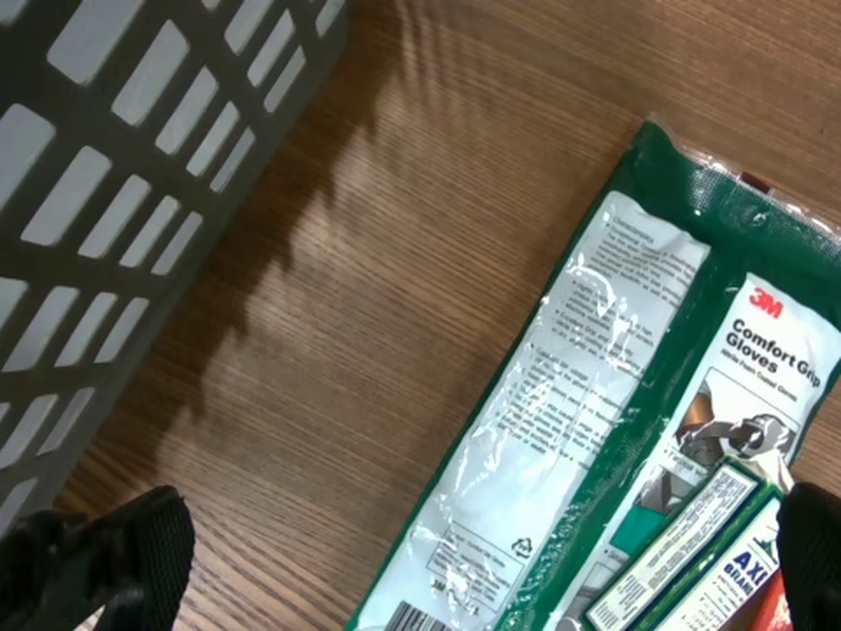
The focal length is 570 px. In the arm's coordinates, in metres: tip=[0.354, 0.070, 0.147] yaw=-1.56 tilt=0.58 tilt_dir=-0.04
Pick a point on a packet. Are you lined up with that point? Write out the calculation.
Packet: pixel (551, 456)
Where the gripper would land: (475, 441)
Offset right in the image: about 0.031 m
Offset up in the image: about -0.006 m
Image right, in the arm's axes = (cos(yaw), sin(yaw)) = (cos(-1.56), sin(-1.56)) = (0.011, -1.000)
Image up, in the arm's axes = (-sin(yaw), cos(yaw)) = (1.000, 0.011)
Move = offset right * image right + offset up * image up = 0.031 * (0.011, -1.000) + (-0.006) * (1.000, 0.011) = (-0.006, -0.031) m
Goal = tip + move = (0.354, 0.070) + (-0.006, -0.031) = (0.348, 0.039) m
Distance to move = sqrt((-0.006)^2 + (-0.031)^2) = 0.032 m
Lined up (within 0.02 m)? 0.032 >= 0.02, so no
